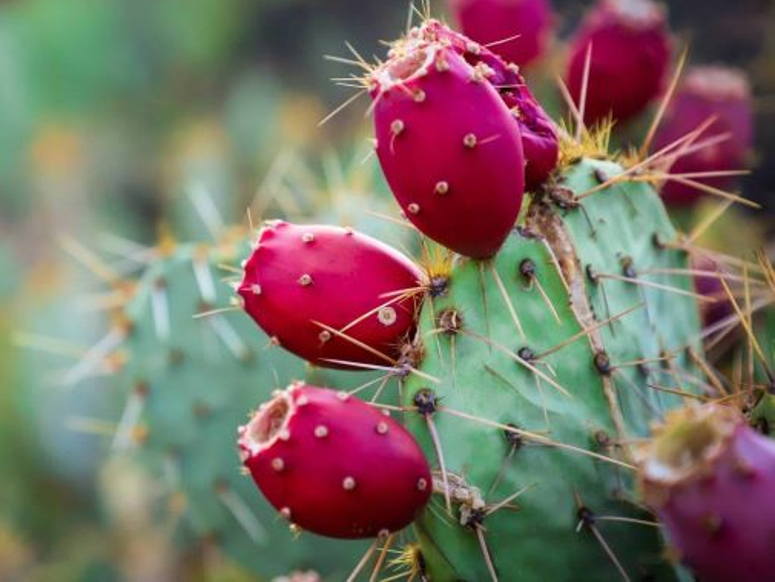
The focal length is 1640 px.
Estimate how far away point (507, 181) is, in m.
0.492
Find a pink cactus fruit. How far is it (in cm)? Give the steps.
Pixel: (448, 142)
Opposite edges: (408, 34), (488, 255)
Size in pixels = √((488 - 408)² + (255 - 34)²) = 235 px
Real size ≈ 6.9 cm
Distance = focal length · real size / size in pixels = 1640 · 6.9 / 235 = 48.2 cm
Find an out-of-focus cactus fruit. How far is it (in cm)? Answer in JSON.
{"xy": [619, 57], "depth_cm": 63.4}
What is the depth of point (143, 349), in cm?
74.6
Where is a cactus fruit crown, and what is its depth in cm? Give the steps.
Pixel: (688, 444)
Opposite edges: (643, 479), (732, 410)
Size in pixels = √((732 - 643)² + (479 - 410)²) = 113 px
Real size ≈ 3.0 cm
Distance = focal length · real size / size in pixels = 1640 · 3.0 / 113 = 43.5 cm
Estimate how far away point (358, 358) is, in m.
0.527
